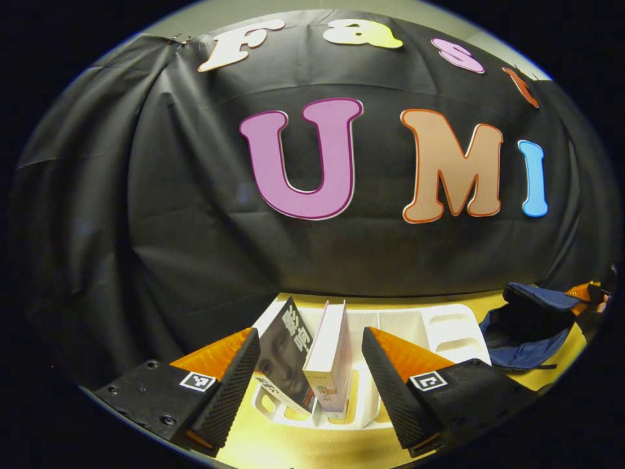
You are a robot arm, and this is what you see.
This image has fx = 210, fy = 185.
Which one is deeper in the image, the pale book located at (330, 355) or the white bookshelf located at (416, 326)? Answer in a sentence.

From the camera's viewpoint, the farther of the white bookshelf located at (416, 326) and the pale book located at (330, 355) is the white bookshelf.

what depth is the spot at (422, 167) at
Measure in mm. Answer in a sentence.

The distance from the camera to the spot at (422, 167) is 400 millimeters.

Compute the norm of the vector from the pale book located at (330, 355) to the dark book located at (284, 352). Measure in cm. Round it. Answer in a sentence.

A straight line from the pale book located at (330, 355) to the dark book located at (284, 352) would be 9 centimeters long.

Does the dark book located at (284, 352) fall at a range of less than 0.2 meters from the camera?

no

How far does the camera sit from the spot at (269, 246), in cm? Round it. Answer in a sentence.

Measured from the camera, the spot at (269, 246) is 62 centimeters away.

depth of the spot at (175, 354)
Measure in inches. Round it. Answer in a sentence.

From where the picture was taken, the spot at (175, 354) is about 18 inches away.

